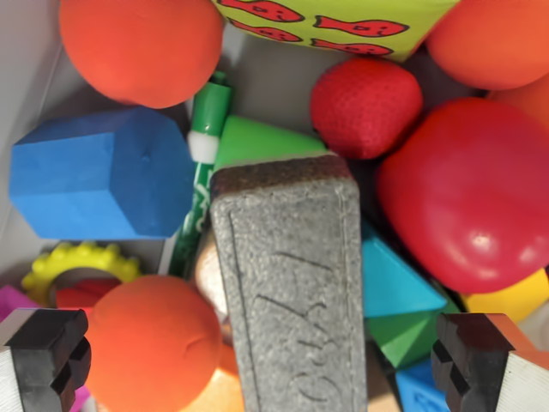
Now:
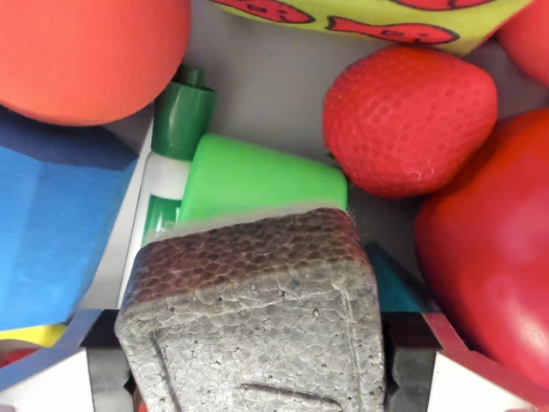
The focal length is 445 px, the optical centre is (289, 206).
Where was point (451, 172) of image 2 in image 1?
[392, 138]
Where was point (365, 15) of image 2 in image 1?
[332, 40]
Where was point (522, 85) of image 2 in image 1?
[449, 82]
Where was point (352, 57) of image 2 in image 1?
[329, 63]
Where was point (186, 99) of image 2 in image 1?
[216, 93]
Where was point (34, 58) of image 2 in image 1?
[133, 66]
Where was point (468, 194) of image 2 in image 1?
[402, 152]
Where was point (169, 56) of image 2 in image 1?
[210, 64]
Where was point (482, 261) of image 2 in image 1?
[409, 193]
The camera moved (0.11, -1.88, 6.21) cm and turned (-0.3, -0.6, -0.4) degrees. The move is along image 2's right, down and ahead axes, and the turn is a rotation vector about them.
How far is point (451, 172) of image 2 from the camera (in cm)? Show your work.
Same point in image 1: (392, 138)
Lens distortion: small
With the camera's turn undone = (392, 138) rotated by (0.3, 0.6, 0.4) degrees = (397, 136)
Parallax in x = 397 - 451 = -54 px
Pixels from centre = 397 - 289 = 108 px
Depth = (focal length * move right - pixels from centre * move ahead) / parallax = (445 * 0.11 - 108 * 6.21) / (-54) = (48.95 - 670.68) / (-54) = -621.73 / (-54) = 11.5 cm
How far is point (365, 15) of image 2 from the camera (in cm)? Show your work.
Same point in image 1: (332, 40)
Lens distortion: small
With the camera's turn undone = (332, 40) rotated by (0.3, 0.6, 0.4) degrees = (338, 37)
Parallax in x = 338 - 365 = -27 px
Pixels from centre = 338 - 289 = 49 px
Depth = (focal length * move right - pixels from centre * move ahead) / parallax = (445 * 0.11 - 49 * 6.21) / (-27) = (48.95 - 304.29) / (-27) = -255.34 / (-27) = 9.5 cm
